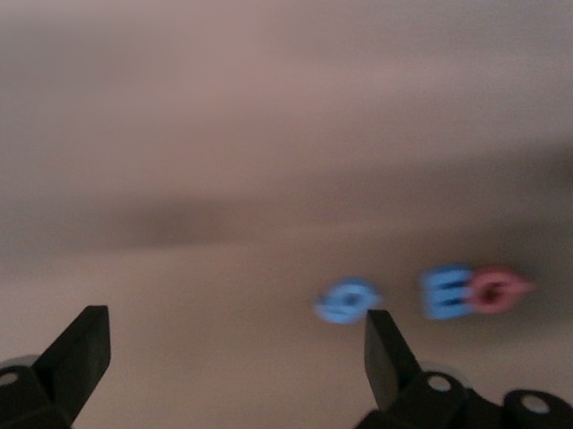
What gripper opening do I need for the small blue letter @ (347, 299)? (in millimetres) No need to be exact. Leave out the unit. 38
